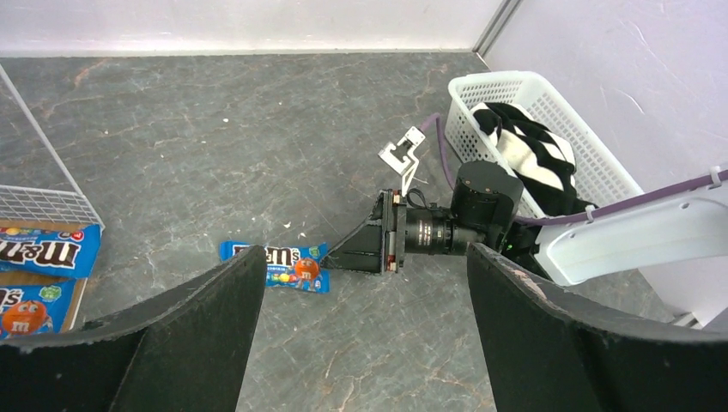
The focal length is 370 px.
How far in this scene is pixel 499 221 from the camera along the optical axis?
39.4cm

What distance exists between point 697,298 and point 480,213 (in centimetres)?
56.0

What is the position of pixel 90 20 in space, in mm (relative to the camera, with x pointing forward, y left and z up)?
(541, 411, 276)

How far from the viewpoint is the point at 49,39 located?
53.7 centimetres

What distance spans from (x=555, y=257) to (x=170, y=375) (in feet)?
1.221

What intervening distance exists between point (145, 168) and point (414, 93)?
50.1 cm

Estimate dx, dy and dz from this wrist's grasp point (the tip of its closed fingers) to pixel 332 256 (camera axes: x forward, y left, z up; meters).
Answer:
(0.294, 0.042, -0.040)

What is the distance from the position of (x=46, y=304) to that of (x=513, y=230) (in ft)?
1.604

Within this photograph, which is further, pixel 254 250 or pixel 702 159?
pixel 702 159

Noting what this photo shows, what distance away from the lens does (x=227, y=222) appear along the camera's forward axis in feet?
1.601

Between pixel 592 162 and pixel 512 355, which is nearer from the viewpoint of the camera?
pixel 512 355

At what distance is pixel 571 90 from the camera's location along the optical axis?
0.778 meters

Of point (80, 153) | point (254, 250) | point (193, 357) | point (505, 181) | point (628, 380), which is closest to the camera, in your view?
point (628, 380)

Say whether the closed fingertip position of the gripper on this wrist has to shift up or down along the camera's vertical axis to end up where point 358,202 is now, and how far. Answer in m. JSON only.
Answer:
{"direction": "up", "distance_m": 0.026}

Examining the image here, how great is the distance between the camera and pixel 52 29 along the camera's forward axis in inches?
20.92

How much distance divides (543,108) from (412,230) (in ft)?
1.612

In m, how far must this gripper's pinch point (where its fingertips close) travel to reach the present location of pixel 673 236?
0.290

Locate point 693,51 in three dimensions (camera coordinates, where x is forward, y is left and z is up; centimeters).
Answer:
(59.4, -52.2, 25.1)

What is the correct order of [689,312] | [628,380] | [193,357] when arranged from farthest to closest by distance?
[689,312]
[193,357]
[628,380]

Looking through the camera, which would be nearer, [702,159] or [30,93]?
[30,93]

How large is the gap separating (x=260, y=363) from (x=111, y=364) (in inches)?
15.53

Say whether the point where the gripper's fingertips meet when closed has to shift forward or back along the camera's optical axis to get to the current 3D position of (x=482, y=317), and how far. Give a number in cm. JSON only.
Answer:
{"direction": "back", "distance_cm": 2.2}

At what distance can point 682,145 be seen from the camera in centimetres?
63.0

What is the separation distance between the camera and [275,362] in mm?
420

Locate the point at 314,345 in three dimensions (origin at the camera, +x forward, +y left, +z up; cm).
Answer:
(44.3, 6.6, -16.5)

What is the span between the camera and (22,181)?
17.15 inches

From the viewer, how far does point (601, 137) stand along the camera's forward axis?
0.743 m
